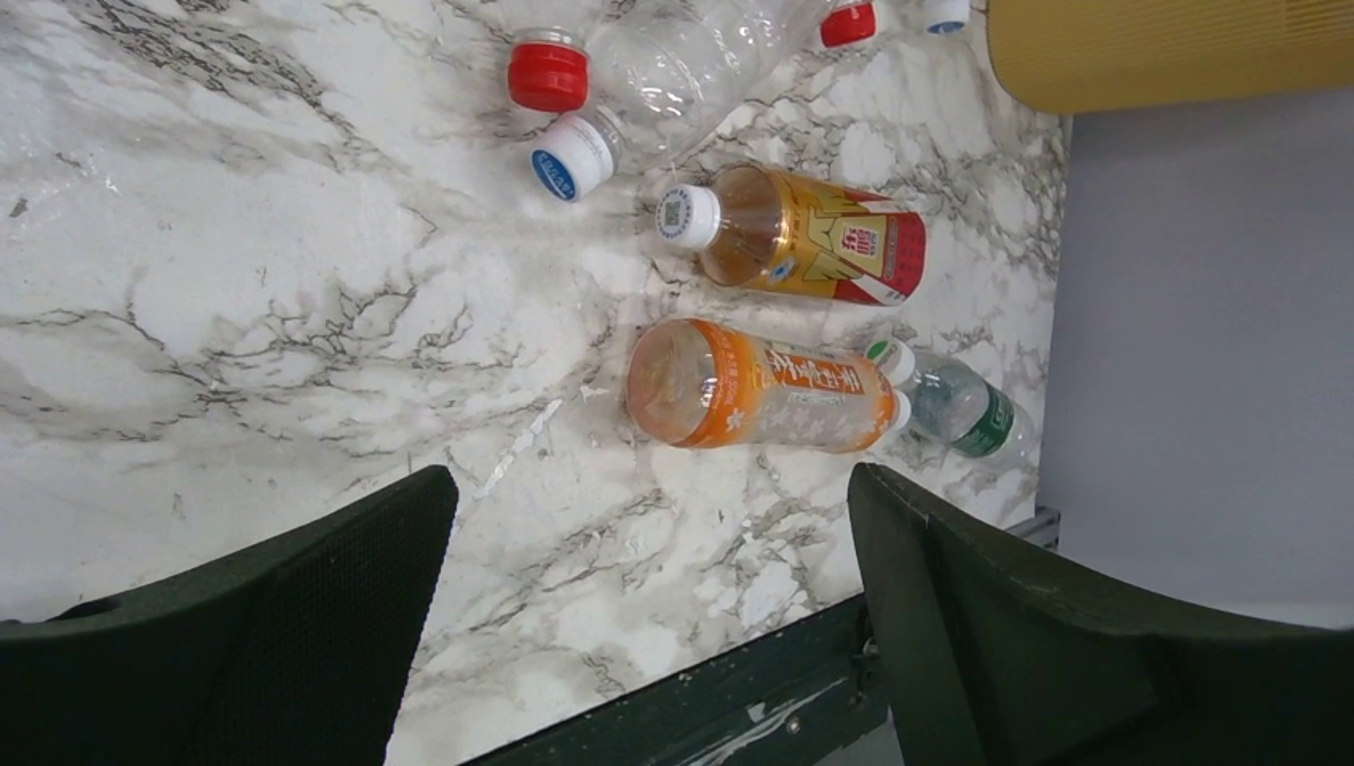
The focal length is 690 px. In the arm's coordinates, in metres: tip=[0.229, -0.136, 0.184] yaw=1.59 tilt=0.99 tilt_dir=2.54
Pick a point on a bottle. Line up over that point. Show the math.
Bottle: at (797, 235)
Where the gripper would land: (370, 394)
Gap right in the picture ≈ 0.190 m
Gap up in the picture ≈ 0.071 m
Picture right, in the arm's axes = (cos(yaw), sin(yaw)) = (cos(1.59), sin(1.59)) = (-0.019, 1.000)
Picture up, in the arm's axes = (-sin(yaw), cos(yaw)) = (-1.000, -0.019)
Move = gap right × picture right + gap up × picture up = 0.190 × (-0.019, 1.000) + 0.071 × (-1.000, -0.019) = (-0.075, 0.189) m
Target = tip + move = (0.229, -0.136) + (-0.075, 0.189) = (0.154, 0.053) m
Distance to move = √((-0.075)² + 0.189²) = 0.203 m
Lined up before moving (within 0.02 m)? 0.203 ≥ 0.02, so no
